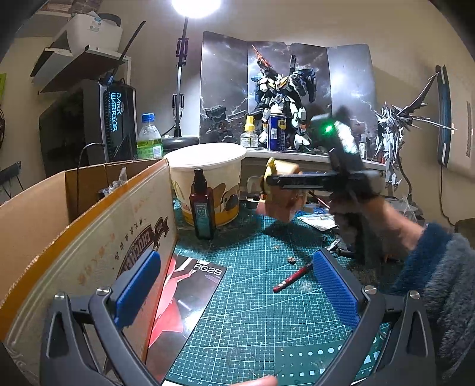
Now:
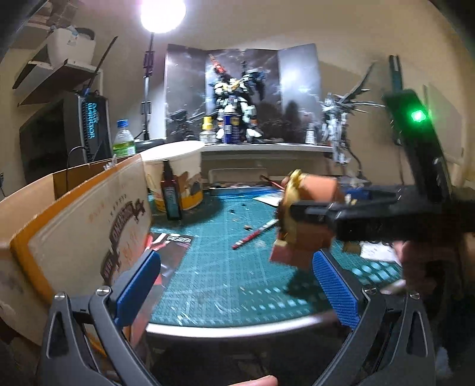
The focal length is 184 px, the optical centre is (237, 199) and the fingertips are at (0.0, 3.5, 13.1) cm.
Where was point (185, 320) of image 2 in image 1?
[209, 384]
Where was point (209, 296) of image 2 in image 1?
[240, 356]
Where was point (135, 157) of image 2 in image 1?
[160, 162]
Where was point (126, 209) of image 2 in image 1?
[143, 236]
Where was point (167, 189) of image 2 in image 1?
[198, 205]
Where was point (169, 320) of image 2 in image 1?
[190, 381]
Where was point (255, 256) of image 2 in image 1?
[299, 304]
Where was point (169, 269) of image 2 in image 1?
[192, 311]
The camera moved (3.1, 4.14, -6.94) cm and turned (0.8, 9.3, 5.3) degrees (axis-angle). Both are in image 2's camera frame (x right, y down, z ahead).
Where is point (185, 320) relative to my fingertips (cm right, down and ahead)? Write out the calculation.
In image 1: (209, 384)
Lens distortion: too large to triangulate
Depth by eye ≈ 16.8 cm
Right of the camera ≈ -5.8 cm
Down from the camera ≈ 13.6 cm
Offset = (right, down, depth) - fingertips = (-5.8, 13.6, 16.8) - (0.0, 3.5, 13.1) = (-5.8, 10.1, 3.7) cm
Would closing now pinch that exact spot? no
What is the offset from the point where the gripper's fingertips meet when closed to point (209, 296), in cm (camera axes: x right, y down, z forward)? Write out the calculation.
In image 1: (240, 356)
Lens distortion: too large to triangulate
Depth by eye ≈ 20.4 cm
Right of the camera ≈ -3.4 cm
Down from the camera ≈ 12.0 cm
Offset = (right, down, depth) - fingertips = (-3.4, 12.0, 20.4) - (0.0, 3.5, 13.1) = (-3.4, 8.5, 7.3) cm
Would closing now pinch that exact spot? no
